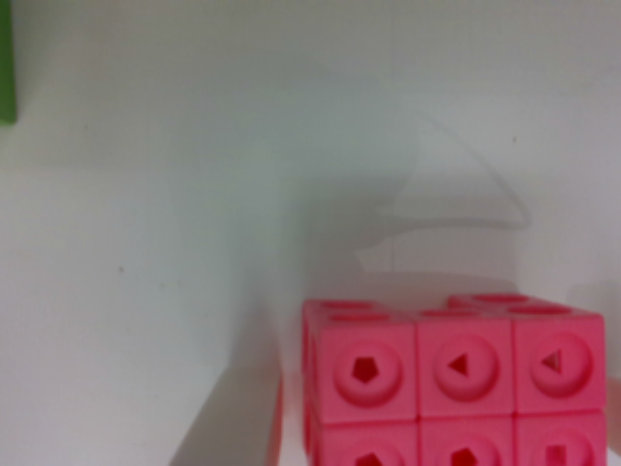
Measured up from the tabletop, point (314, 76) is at 0.0cm.
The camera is 15.3cm above the tabletop.
